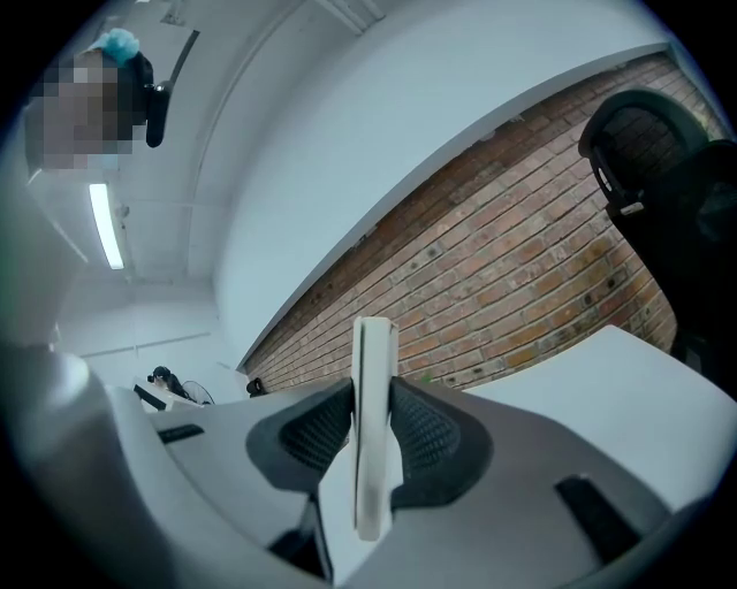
greater camera distance (pixel 384,301, the case located at 374,396)	pixel 384,301
measured depth of pixel 324,137 (millimeters)	716
real distance pixel 324,137 to the case located at 374,396 (millimeters)	1100
pixel 428,310 camera range (millimeters)	651
